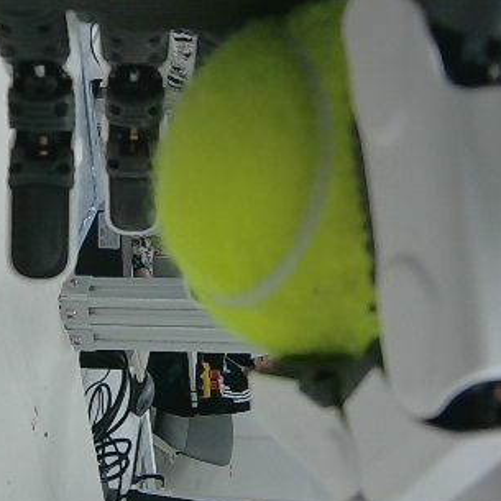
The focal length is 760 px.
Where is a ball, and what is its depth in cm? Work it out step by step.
Location: (268, 181)
Edge pixels: (244, 28), (275, 355)
Span in pixels = sqrt((275 - 244)^2 + (355 - 28)^2) = 328 px
True span ≈ 4.3 cm
Depth = focal length * true span / span in pixels = 760 * 4.3 / 328 = 10.0 cm
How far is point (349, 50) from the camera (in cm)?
8.0
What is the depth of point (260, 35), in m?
0.10
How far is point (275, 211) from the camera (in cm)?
9.4
